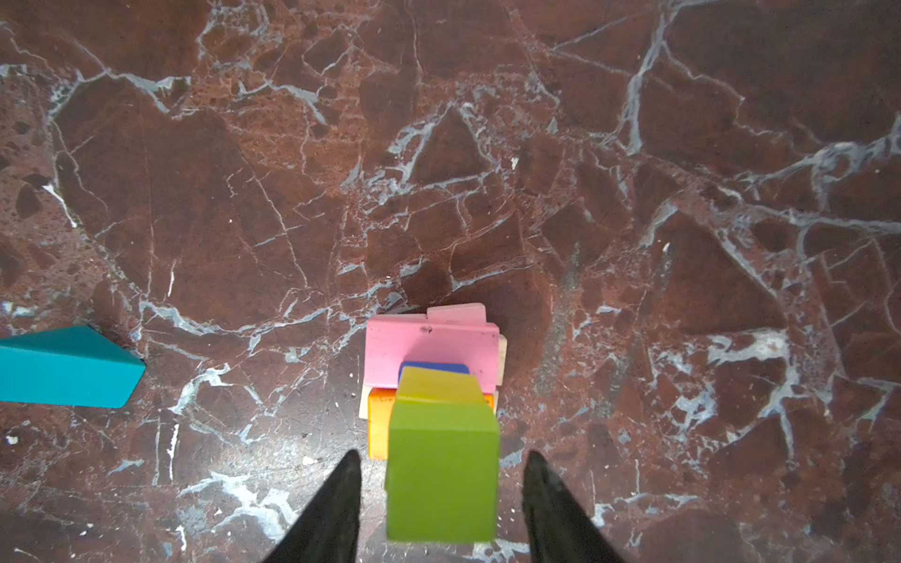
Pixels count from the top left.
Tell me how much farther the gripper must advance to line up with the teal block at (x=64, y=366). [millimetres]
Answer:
68 mm more.
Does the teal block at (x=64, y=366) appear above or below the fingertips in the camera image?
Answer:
In the camera image, the teal block at (x=64, y=366) is above the fingertips.
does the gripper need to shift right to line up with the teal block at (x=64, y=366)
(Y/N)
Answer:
N
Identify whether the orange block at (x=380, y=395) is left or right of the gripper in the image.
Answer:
The orange block at (x=380, y=395)? left.
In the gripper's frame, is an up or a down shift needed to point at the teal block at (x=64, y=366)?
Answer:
For pointing at the teal block at (x=64, y=366), the required vertical shift in the gripper frame is down.
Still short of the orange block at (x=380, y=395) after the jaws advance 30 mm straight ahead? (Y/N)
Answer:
Y
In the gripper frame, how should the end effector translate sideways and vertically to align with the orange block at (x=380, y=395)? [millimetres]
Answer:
The gripper should go 26 mm to the left and 21 mm down.
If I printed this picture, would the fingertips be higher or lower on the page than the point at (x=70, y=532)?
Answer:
In the picture, the fingertips appear higher than the point at (x=70, y=532).
